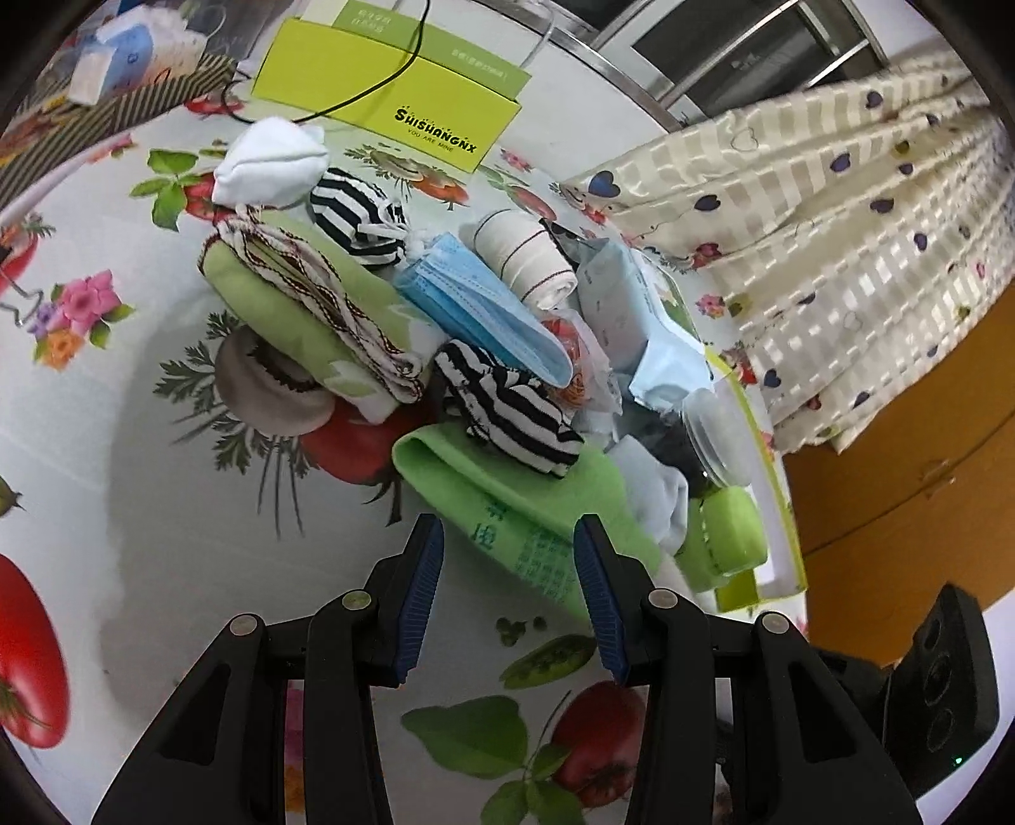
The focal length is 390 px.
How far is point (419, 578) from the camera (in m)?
0.091
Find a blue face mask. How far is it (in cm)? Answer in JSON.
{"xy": [449, 282], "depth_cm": 15.2}
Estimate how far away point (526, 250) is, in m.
0.232
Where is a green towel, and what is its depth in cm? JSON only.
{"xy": [516, 514], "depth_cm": 13.0}
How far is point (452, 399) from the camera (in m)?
0.138
